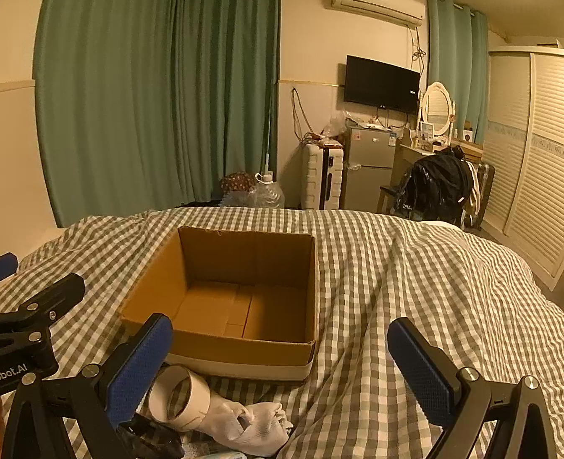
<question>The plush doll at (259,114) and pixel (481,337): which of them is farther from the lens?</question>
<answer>not visible</answer>
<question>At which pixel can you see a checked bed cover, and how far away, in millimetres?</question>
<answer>(428,296), 339 millimeters</answer>
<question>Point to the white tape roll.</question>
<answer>(179,397)</answer>
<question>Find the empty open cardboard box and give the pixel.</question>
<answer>(235,296)</answer>
